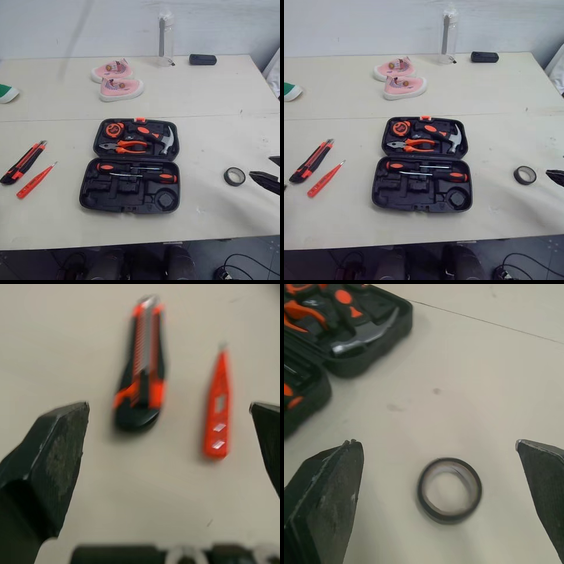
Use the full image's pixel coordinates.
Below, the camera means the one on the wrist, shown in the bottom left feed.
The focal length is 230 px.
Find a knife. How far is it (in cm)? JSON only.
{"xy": [141, 389], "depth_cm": 17.5}
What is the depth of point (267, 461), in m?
0.084
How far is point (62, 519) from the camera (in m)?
0.069
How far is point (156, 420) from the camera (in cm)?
17.2
